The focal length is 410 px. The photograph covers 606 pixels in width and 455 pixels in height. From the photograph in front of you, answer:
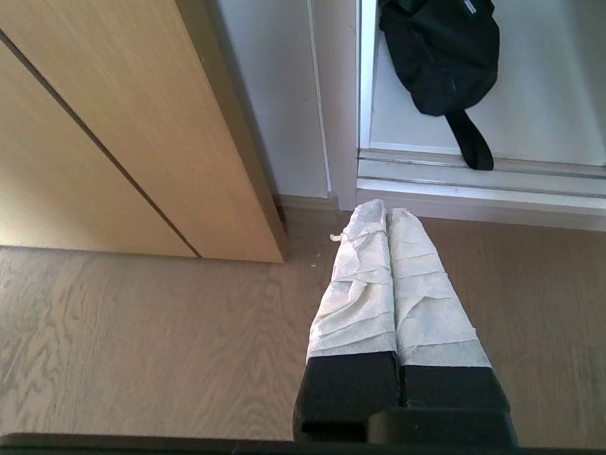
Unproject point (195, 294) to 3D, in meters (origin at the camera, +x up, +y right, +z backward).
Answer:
(-0.123, -0.192, -0.761)

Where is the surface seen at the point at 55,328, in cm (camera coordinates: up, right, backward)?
(-18.0, -43.4, -76.2)

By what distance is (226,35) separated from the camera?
0.452m

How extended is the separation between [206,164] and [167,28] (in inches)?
7.10

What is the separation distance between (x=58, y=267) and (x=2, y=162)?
0.331 metres

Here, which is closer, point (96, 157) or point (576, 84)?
point (96, 157)

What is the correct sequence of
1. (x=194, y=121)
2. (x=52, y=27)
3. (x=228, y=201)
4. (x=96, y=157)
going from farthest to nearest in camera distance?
(x=228, y=201)
(x=96, y=157)
(x=194, y=121)
(x=52, y=27)

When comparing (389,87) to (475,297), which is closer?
(475,297)

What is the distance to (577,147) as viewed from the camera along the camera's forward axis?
728mm

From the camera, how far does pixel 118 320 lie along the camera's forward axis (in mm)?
755

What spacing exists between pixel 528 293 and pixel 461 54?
0.434m

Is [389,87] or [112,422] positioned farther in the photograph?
[389,87]

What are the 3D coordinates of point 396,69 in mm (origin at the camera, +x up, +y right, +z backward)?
(302, 181, -776)

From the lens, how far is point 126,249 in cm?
77.2

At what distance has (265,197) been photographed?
58.8 centimetres

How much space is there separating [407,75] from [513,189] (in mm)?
291

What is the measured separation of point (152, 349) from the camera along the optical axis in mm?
725

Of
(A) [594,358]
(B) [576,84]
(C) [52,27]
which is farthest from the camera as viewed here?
(B) [576,84]

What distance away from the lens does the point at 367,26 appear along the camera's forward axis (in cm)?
55.5

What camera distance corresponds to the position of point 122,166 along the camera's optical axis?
20.05 inches

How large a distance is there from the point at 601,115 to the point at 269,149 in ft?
2.164

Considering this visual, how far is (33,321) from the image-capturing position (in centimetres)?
77.3

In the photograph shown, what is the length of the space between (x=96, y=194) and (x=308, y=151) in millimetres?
300
